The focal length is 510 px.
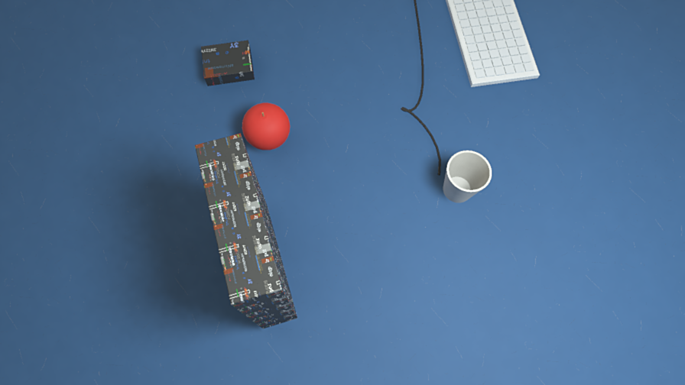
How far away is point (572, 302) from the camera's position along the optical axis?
818mm

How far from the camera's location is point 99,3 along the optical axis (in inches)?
39.61

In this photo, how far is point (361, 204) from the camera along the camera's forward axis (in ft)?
2.852

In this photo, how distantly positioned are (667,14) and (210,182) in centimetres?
97.6

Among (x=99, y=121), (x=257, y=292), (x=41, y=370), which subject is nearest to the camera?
(x=257, y=292)

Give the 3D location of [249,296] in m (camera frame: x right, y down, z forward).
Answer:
(-0.100, 0.111, 0.546)

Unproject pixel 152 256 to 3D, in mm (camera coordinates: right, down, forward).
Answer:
(-310, 104, 831)

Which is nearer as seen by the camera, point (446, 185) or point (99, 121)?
point (446, 185)

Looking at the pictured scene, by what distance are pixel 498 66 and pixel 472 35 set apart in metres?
0.082

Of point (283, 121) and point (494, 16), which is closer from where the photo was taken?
point (283, 121)

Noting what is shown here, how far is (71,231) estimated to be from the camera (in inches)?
33.21

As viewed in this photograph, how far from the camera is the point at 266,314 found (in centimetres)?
67.4

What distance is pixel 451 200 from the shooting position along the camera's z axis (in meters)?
0.871

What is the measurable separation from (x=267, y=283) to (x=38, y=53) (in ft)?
2.421

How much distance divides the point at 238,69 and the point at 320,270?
394mm

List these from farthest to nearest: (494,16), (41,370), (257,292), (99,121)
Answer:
1. (494,16)
2. (99,121)
3. (41,370)
4. (257,292)

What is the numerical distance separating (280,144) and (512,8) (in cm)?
53.8

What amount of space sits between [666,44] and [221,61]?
85.8 centimetres

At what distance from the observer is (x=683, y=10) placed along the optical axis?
1027 mm

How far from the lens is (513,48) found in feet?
3.171

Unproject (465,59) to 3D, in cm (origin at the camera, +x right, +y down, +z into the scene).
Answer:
(23.3, -25.1, 96.1)

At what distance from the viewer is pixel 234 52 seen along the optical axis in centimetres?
93.8

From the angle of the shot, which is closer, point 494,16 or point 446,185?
point 446,185
